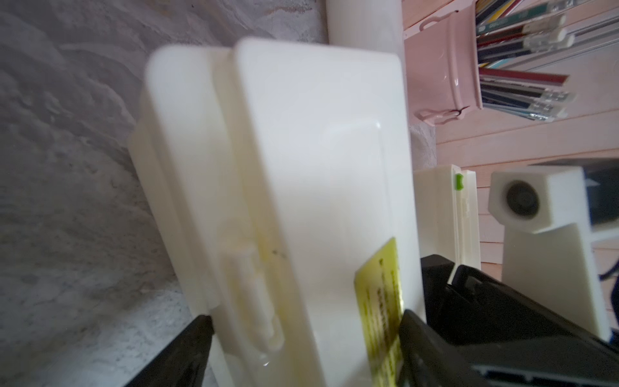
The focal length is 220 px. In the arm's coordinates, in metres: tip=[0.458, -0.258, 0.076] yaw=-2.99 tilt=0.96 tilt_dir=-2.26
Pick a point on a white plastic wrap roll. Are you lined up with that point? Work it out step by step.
White plastic wrap roll: pixel (365, 24)
Where the gripper would land if it went straight down: (234, 292)
Gap right in the image: about 0.091 m
Gap up in the image: about 0.203 m
Image right, in the arm's axes = (cos(yaw), sin(yaw)) = (cos(-2.99), sin(-2.99)) = (-0.989, -0.151)
Image up, in the arm's axes = (-sin(yaw), cos(yaw)) = (0.151, -0.989)
Move = gap right * image right + gap up * image up = 0.091 * (-0.989, -0.151) + 0.203 * (0.151, -0.989) = (-0.059, -0.215) m
Target = tip + move = (0.458, -0.258) + (-0.059, -0.215) = (0.399, -0.473) m
Distance to move = sqrt((-0.059)^2 + (-0.215)^2) = 0.223 m
Lined up (within 0.02 m)? 0.223 >= 0.02, so no
